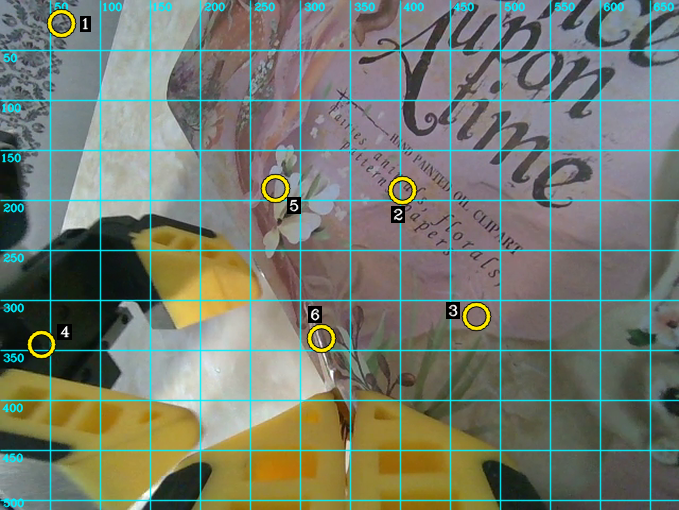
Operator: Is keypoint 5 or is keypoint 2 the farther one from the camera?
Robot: keypoint 5
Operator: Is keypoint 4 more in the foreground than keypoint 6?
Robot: No
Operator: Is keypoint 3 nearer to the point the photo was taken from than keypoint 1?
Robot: Yes
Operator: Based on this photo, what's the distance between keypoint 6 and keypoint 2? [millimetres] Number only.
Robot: 44
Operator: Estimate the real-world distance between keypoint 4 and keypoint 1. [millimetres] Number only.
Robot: 593
